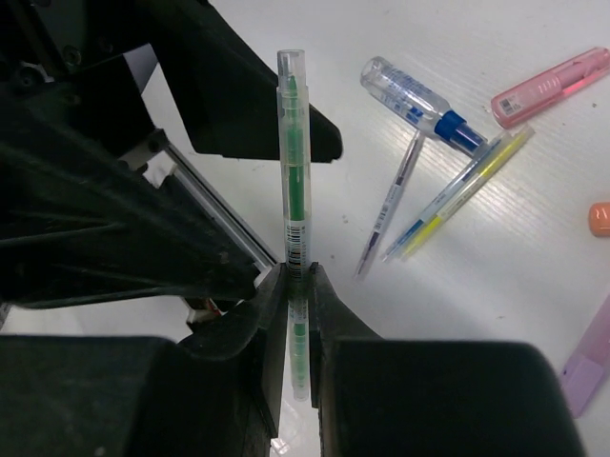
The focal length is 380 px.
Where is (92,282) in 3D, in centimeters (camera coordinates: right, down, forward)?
(-6.7, 1.7, 11.3)

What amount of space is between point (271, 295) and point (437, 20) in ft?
1.125

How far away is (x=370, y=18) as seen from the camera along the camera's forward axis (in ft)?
1.244

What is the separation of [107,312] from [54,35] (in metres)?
0.540

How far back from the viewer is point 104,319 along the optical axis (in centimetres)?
57.1

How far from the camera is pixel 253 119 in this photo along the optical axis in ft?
0.501

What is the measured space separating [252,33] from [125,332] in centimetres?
45.0

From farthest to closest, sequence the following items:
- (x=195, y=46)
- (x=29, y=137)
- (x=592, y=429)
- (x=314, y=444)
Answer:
(x=314, y=444), (x=592, y=429), (x=195, y=46), (x=29, y=137)

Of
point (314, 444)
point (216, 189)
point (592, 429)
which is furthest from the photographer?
point (216, 189)

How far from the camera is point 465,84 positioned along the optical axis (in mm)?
328

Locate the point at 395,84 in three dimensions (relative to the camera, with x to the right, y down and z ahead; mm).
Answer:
(74, -129, 338)

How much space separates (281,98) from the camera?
0.111 metres

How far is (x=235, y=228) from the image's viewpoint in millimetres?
451

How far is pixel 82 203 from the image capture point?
0.318 ft

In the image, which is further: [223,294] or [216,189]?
[216,189]

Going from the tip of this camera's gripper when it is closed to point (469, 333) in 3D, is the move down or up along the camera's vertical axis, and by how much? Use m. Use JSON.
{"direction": "down", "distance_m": 0.072}

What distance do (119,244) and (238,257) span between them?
0.116ft

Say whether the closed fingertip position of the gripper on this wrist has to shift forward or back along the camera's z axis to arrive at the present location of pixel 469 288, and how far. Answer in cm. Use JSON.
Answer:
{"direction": "forward", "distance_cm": 16.7}

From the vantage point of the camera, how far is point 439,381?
0.031 metres

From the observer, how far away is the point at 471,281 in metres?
0.315

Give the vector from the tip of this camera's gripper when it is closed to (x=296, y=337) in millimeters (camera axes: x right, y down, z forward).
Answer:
(-1, 28, 7)

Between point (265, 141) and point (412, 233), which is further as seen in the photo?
point (412, 233)

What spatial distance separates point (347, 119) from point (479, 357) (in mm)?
373

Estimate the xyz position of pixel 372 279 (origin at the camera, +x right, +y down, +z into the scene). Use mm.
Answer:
(56, 51, 360)

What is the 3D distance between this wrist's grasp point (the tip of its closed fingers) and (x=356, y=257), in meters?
0.226

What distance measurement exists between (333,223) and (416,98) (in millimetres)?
142

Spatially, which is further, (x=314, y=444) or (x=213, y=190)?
(x=213, y=190)
